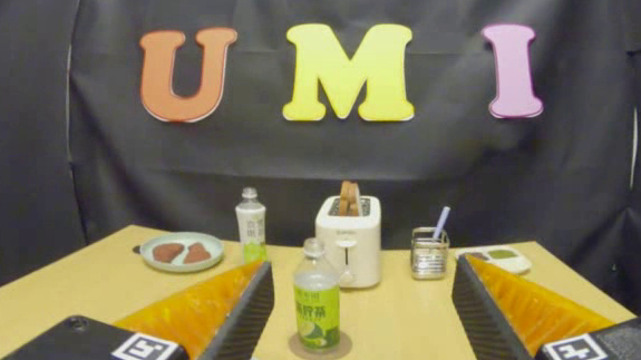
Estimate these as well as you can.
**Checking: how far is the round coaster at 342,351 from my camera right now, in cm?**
47.0 centimetres

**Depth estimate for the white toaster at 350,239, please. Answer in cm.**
65.6 centimetres

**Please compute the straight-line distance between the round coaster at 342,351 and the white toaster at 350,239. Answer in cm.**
25.1 centimetres

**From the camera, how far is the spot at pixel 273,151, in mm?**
943 millimetres

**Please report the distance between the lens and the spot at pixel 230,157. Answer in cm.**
95.7 centimetres

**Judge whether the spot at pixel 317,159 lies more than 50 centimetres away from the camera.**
Yes

